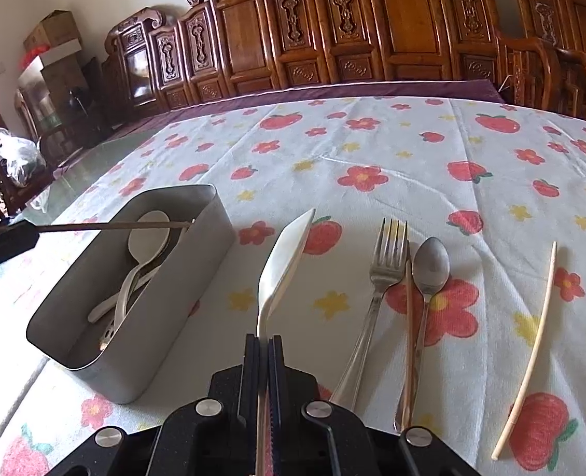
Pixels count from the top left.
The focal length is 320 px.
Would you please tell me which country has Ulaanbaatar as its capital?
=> Mongolia
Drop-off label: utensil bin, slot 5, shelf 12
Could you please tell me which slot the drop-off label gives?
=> Slot 5
Guess how far the grey metal utensil box at (182, 291) is from the lens. Tell me briefly.
=> Its depth is about 23.6 cm.
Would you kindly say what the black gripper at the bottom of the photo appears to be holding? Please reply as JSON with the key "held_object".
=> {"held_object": "white spoon"}
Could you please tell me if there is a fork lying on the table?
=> Yes, there is
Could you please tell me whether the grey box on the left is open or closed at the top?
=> Open at the top
Which object, the surface at (495, 455) or the surface at (310, 78), has more distance to the camera? Tell me briefly.
=> I'd go with the surface at (310, 78).
Which one's further back, the steel fork at (384, 275) or the cream plastic spoon at (283, 260)? Tell me briefly.
=> The more distant is the steel fork.
Quick one: the strawberry-print tabletop at (498, 187) or the surface at (407, 372), which is farther out from the camera? Tell me briefly.
=> The strawberry-print tabletop at (498, 187), it's more distant.
